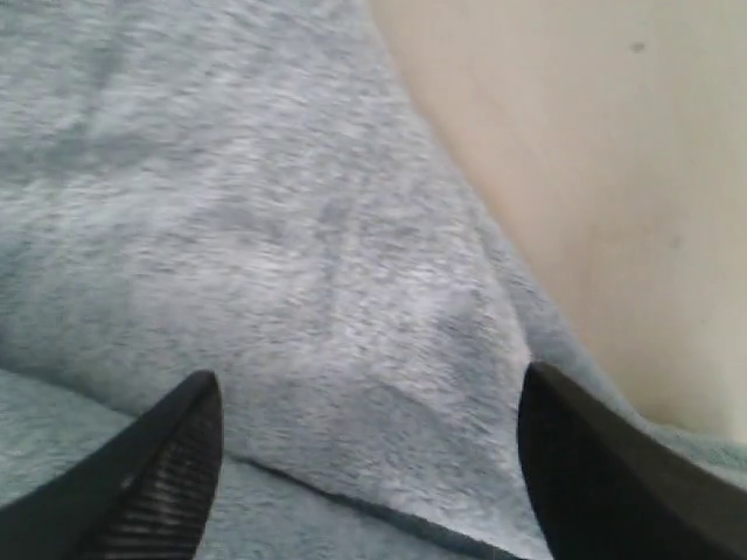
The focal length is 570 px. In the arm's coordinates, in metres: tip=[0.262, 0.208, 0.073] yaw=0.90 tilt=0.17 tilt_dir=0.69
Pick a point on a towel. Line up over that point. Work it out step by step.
Towel: pixel (231, 201)
Spot straight below the gripper: (328, 266)
Offset right in the image ~ -0.029 m
Offset up in the image ~ 0.023 m
Image right, in the arm's axes = (cos(yaw), sin(yaw)) = (cos(0.90), sin(0.90)) = (0.622, 0.783)
Image up, in the arm's axes = (-sin(yaw), cos(yaw)) = (-0.783, 0.622)
Move = offset right * image right + offset up * image up = -0.029 * (0.622, 0.783) + 0.023 * (-0.783, 0.622) = (-0.036, -0.008) m
New position = tip + move = (0.262, 0.208) + (-0.036, -0.008) = (0.226, 0.200) m
Distance to move = sqrt((-0.036)**2 + (-0.008)**2) = 0.037 m
Lined up to begin with (within 0.02 m)? 0.037 >= 0.02, so no
